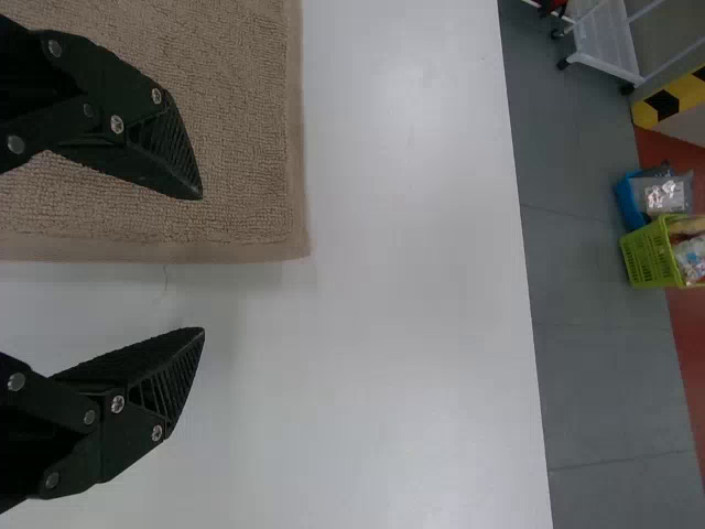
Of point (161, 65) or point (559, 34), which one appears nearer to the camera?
point (161, 65)

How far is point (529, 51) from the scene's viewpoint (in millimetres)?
1698

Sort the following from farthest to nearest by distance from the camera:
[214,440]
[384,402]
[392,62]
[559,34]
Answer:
[559,34] > [392,62] > [384,402] > [214,440]

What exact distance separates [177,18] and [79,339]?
17.4 cm

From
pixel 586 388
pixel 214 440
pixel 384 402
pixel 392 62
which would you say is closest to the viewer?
pixel 214 440

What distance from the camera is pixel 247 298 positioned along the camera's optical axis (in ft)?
0.701

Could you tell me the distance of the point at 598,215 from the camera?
1637 millimetres

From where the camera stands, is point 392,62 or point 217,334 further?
point 392,62

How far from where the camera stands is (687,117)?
5.985ft

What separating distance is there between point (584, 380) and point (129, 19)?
154.6 centimetres

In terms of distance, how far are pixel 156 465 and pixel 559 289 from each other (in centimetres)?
148.4

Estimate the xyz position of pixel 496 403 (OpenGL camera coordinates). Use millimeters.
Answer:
(83, -85, -258)

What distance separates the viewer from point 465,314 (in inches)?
10.40

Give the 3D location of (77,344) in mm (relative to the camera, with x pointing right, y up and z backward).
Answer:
(-117, -35, -180)

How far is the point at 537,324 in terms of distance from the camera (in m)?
1.372

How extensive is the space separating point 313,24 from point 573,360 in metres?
1.427

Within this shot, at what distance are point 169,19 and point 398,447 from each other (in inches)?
10.18

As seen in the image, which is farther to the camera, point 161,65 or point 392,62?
point 392,62

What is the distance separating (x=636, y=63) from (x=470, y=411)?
7.074ft

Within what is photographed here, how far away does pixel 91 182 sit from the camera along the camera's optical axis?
0.638 feet

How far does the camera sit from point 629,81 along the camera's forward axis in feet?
6.057

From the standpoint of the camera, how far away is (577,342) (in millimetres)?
1433

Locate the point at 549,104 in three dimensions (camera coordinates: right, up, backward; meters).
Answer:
(0.742, 0.613, -1.669)
